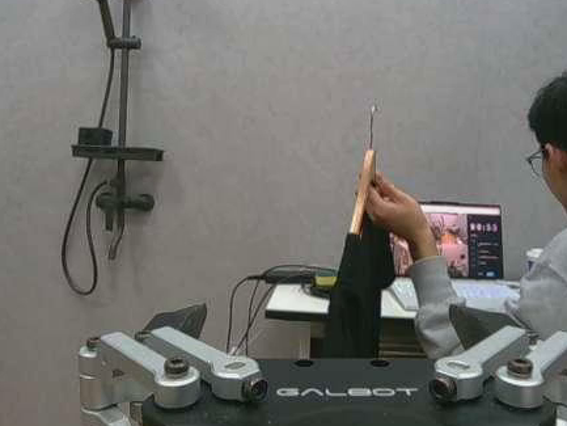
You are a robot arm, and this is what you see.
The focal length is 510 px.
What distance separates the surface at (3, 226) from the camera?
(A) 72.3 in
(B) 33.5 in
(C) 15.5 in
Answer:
(A) 72.3 in
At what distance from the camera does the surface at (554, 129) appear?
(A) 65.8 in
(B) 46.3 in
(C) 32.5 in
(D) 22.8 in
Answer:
(C) 32.5 in
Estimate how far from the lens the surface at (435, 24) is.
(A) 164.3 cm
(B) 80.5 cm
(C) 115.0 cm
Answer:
(A) 164.3 cm
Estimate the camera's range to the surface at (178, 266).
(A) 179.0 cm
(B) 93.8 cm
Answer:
(A) 179.0 cm
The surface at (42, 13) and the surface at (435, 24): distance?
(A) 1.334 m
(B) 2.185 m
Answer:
(A) 1.334 m
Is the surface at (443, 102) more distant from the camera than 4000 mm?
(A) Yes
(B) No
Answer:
(B) No
